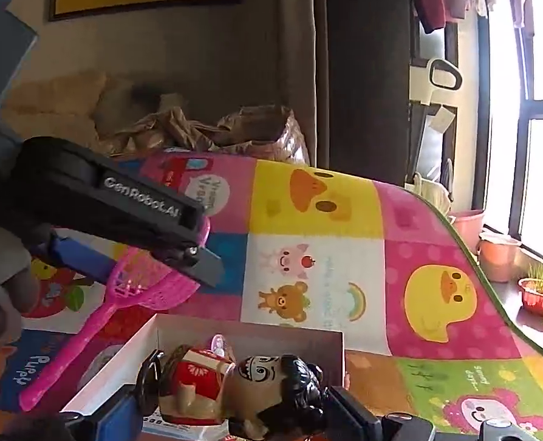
How far back from the colourful cartoon play mat at 347,252 is the crumpled bag at 213,130 along the optical axis (cm)? Answer in a sentence. -> I'd say 35.1 cm.
quick q: point 534,367 under 94 cm from the cam? (Y/N) -> Y
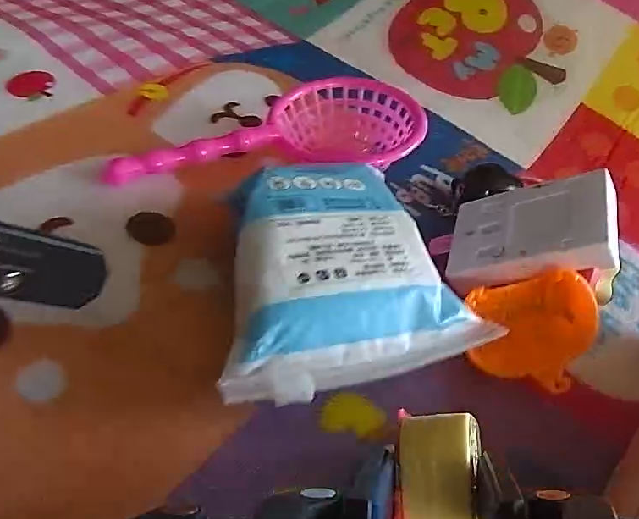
How far back from the yellow keychain toy at 437,479 is the pink strainer at 339,127 along the optical axis (cm)? Answer in a sentence. -> I'd say 23.0 cm.
quick q: point 240,411 under 9.6 cm from the cam? (Y/N) -> N
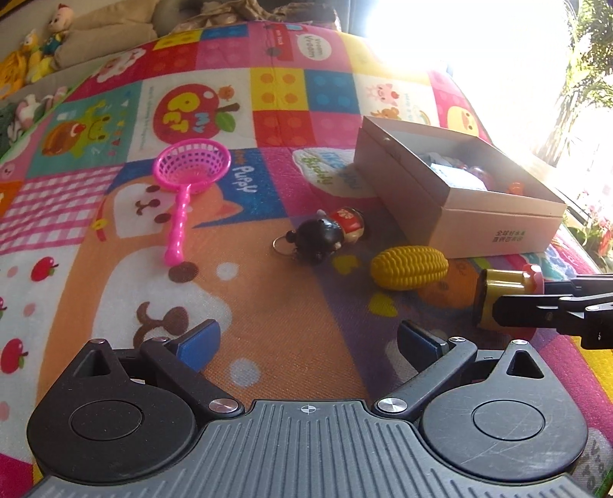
How far back from point 235,301 is point 540,150 along the optical axis (cm)? Answer in a sentence. -> I'd say 105.2 cm.
quick q: point 290,341 under 9 cm from the cam? (Y/N) -> N
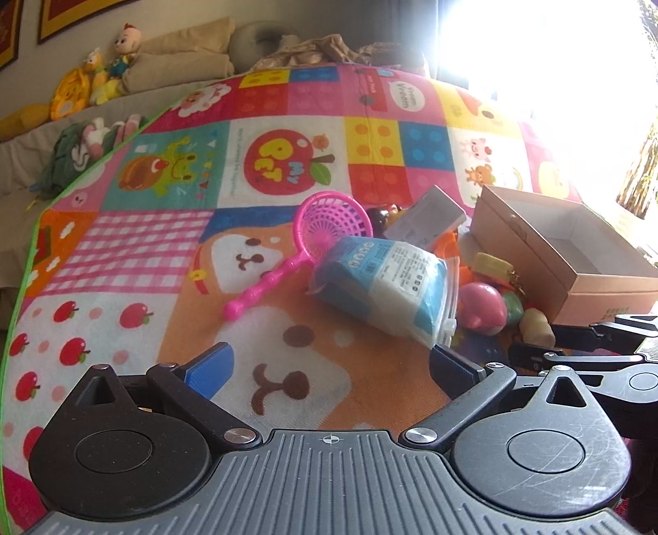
quick q: the colourful play mat at 288,124 under 75 cm from the cam? (Y/N) -> Y
